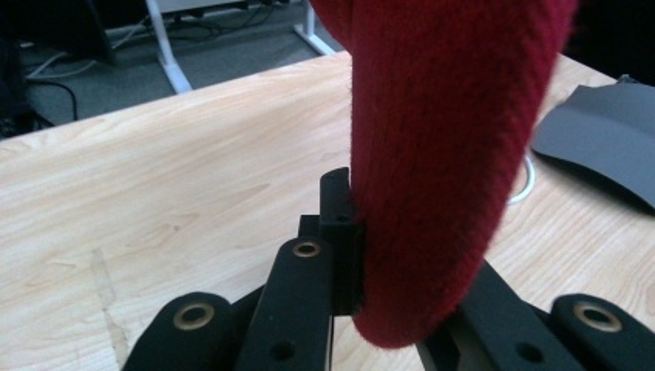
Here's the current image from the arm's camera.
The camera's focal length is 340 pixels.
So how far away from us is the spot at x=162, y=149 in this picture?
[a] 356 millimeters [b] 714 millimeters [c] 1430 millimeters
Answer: [a]
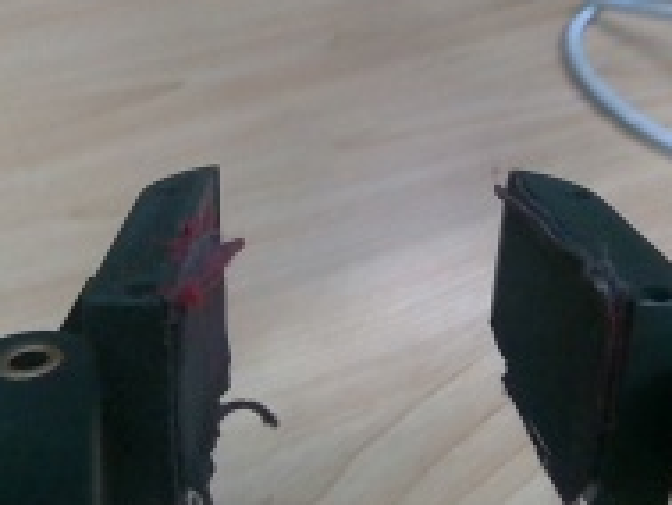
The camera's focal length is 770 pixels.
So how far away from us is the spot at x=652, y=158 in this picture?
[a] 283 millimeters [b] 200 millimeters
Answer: [a]
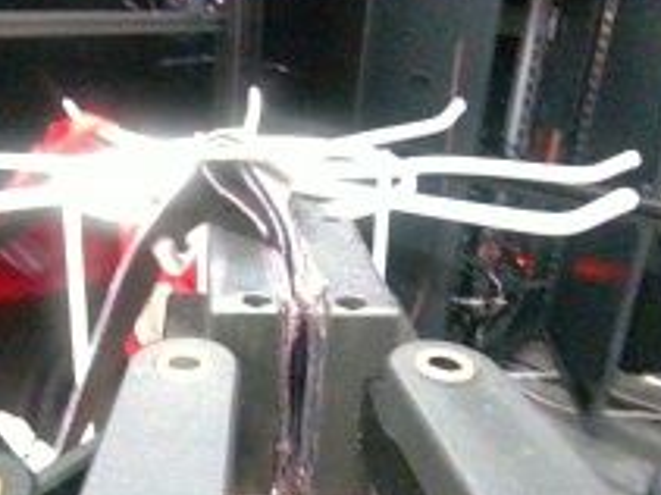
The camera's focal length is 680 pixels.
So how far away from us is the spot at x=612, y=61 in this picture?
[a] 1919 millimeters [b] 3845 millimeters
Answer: [a]
